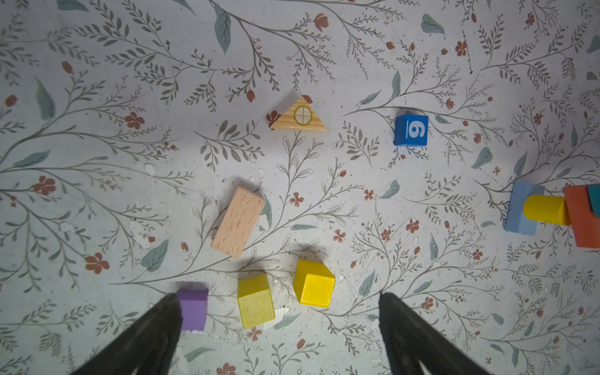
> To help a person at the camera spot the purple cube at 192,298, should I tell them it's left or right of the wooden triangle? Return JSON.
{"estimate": "left"}
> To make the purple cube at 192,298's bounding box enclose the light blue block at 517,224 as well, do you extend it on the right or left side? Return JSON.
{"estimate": "right"}
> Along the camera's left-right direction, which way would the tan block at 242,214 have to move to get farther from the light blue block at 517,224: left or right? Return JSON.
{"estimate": "left"}
